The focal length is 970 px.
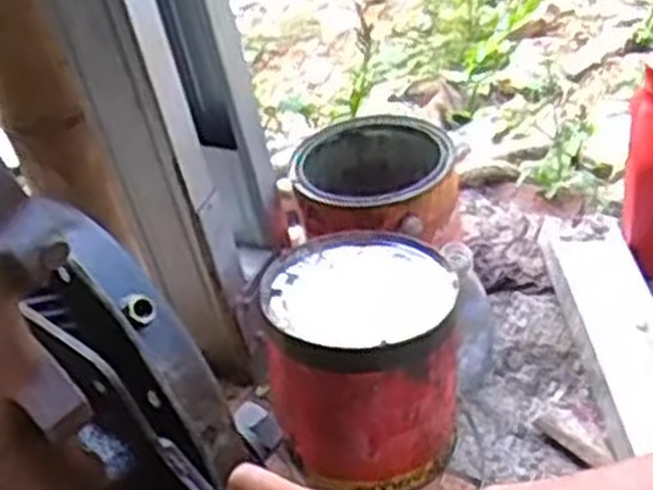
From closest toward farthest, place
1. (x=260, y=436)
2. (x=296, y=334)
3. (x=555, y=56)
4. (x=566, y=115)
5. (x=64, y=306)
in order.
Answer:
(x=64, y=306) → (x=260, y=436) → (x=296, y=334) → (x=566, y=115) → (x=555, y=56)

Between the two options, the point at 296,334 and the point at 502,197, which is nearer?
the point at 296,334

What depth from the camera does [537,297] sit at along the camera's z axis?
905mm

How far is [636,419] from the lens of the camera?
0.832 meters

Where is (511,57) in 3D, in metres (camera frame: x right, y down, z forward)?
(0.297, -0.300, 1.524)

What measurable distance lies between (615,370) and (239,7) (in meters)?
1.520

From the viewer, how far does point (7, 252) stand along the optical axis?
0.336 m

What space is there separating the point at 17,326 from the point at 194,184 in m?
0.377

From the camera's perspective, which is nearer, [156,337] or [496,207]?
[156,337]

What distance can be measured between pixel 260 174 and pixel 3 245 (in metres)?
0.491

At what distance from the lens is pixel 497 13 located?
175.3cm

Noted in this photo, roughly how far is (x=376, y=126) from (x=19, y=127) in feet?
1.025

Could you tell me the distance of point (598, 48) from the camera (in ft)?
4.858

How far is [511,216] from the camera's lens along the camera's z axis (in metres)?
0.991

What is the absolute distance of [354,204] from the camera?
0.800 metres

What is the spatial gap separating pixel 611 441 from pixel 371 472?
0.194 meters

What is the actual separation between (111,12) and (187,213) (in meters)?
0.170

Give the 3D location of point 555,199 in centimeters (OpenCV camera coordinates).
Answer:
(24.4, -4.9, 101.5)

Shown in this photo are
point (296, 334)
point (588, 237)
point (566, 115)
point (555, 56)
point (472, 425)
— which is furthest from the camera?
point (555, 56)

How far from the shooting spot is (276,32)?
6.434 feet

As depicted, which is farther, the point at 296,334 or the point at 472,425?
the point at 472,425

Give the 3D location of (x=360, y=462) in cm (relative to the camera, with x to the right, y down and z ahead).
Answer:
(2.6, 16.4, 73.2)

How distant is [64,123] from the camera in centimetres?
75.3
